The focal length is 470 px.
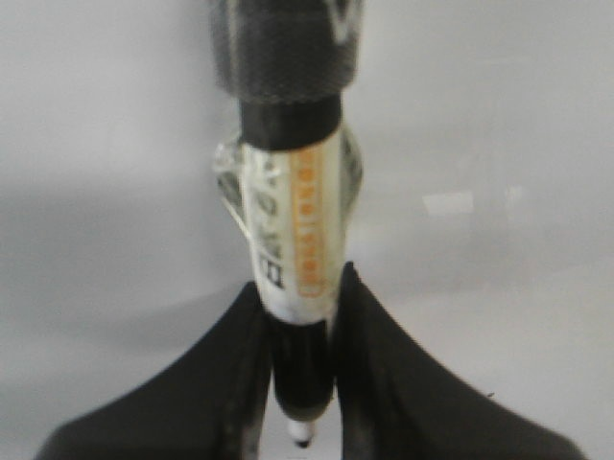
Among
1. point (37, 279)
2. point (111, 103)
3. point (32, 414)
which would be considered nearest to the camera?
point (111, 103)

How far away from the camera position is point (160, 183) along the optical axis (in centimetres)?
11.8

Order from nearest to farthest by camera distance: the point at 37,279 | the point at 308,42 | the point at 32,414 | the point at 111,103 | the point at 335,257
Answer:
the point at 308,42
the point at 335,257
the point at 111,103
the point at 37,279
the point at 32,414

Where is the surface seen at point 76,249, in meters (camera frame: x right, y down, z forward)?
(-0.061, 0.011, 0.125)

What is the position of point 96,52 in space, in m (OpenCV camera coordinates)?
(-0.045, -0.034, 0.102)

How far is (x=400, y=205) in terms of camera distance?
13.1cm

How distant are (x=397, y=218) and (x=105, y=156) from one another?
0.256 ft

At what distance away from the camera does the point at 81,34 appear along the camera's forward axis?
0.100 meters

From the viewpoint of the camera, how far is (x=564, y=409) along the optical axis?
0.184 metres

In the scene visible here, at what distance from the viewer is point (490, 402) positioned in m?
0.069

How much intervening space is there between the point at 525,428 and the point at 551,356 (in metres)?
0.121

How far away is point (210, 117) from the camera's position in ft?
0.365

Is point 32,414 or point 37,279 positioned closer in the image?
point 37,279

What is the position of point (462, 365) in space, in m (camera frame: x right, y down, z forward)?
(0.054, 0.055, 0.165)

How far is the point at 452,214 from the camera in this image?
0.133m

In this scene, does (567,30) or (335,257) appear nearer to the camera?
(335,257)

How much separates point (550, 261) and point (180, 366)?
4.60 inches

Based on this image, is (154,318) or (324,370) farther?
(154,318)

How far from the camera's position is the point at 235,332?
0.287 ft

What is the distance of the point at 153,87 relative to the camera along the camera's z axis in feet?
0.352

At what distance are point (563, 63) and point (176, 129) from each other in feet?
0.309

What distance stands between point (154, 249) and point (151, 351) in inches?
1.50

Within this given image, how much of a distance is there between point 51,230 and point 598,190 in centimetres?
14.8
